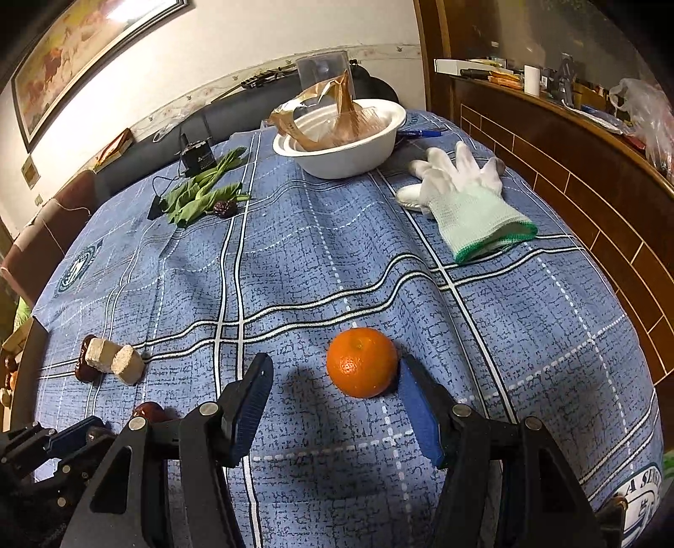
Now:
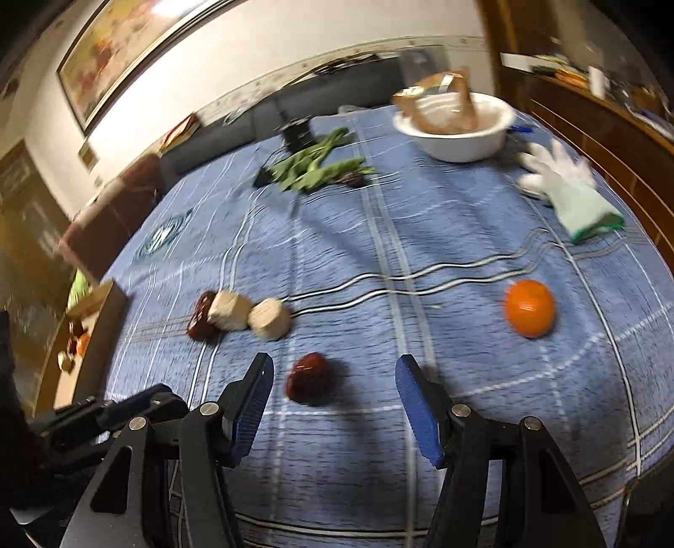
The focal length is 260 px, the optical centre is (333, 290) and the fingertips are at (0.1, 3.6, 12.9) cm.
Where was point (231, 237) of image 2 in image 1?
[120, 275]
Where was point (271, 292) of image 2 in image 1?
[135, 336]
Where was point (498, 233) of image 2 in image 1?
[355, 261]
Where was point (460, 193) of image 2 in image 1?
[326, 215]
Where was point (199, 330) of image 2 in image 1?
[84, 372]
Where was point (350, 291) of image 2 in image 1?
[188, 339]
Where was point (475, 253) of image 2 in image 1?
[319, 289]
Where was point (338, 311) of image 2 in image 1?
[178, 359]
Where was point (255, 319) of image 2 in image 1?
[115, 365]
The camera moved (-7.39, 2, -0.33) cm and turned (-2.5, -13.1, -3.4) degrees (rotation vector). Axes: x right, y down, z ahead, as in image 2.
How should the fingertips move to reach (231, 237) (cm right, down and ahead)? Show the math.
In image 1: (120, 275)
Lens distortion: too large to triangulate
Estimated depth: about 28.6 cm
Right of the camera: about -12.1 cm
Down from the camera: about -6.3 cm
From the fingertips = (right, down, depth) - fingertips = (-12.1, -6.3, 28.6) - (0.1, 3.6, 12.9) = (-12.2, -9.9, 15.7) cm
Between the fingers? no
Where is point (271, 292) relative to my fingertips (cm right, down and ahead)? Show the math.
In image 1: (135, 336)
Lens distortion: too large to triangulate
Estimated depth: about 20.5 cm
Right of the camera = (x - centre x) * depth / focal length = (271 - 333) * 20.5 / 260 = -4.9 cm
Down from the camera = (y - centre y) * depth / focal length = (292 - 290) * 20.5 / 260 = 0.2 cm
From the fingertips = (right, down, depth) - fingertips = (-4.9, 0.2, 20.5) - (0.1, 3.6, 12.9) = (-5.0, -3.4, 7.6) cm
Between the fingers? no
